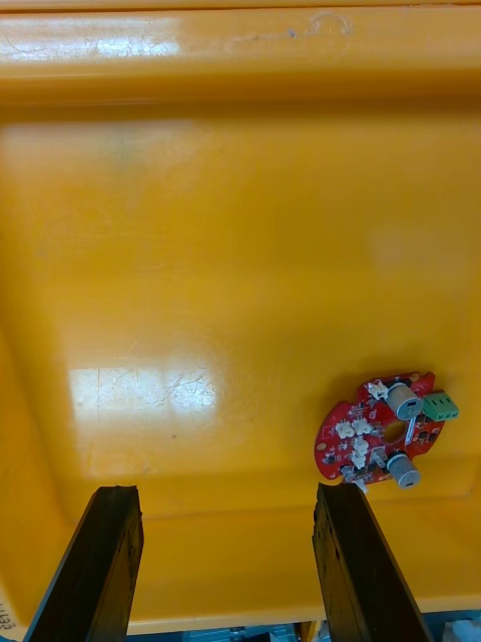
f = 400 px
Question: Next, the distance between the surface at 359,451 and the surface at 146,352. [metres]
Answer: It's about 0.140 metres.

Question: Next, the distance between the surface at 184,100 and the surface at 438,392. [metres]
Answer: It's about 0.215 metres.

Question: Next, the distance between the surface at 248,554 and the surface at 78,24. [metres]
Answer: It's about 0.297 metres.

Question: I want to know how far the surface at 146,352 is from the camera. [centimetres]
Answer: Approximately 21.8 centimetres.

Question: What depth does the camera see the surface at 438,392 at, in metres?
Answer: Somewhere near 0.241 metres.

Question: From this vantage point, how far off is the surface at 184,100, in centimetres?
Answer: About 15.3 centimetres from the camera.

